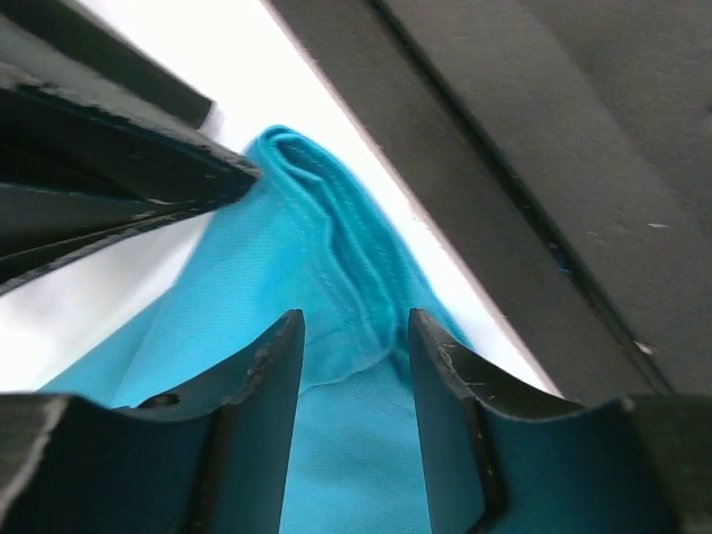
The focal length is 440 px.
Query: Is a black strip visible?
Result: yes
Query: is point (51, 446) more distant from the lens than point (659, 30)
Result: no
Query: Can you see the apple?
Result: no
